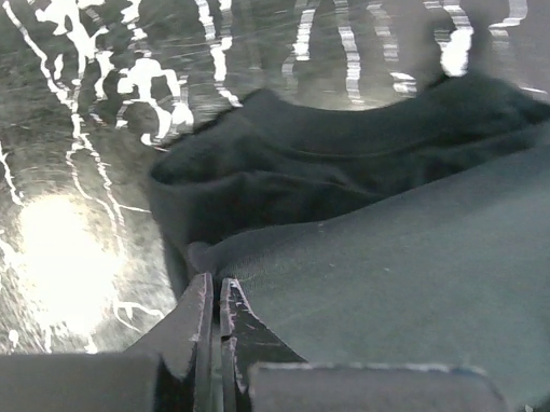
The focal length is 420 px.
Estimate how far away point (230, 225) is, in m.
0.242
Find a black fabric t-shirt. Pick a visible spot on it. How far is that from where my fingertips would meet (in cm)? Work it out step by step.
Where the fingertips would meet: pixel (218, 288), depth ~ 14.9 cm
Black fabric t-shirt: pixel (276, 162), depth ~ 24.7 cm
Forward = object depth - fingertip depth = 24.7 - 14.9 = 9.8 cm
Right of the fingertips ~ 3.3 cm
Down from the fingertips ~ -6.1 cm
Straight-line distance = sqrt(forward**2 + right**2 + down**2) = sqrt(9.8**2 + 3.3**2 + (-6.1)**2) = 12.0 cm
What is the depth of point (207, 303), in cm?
11.2
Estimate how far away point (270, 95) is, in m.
0.246
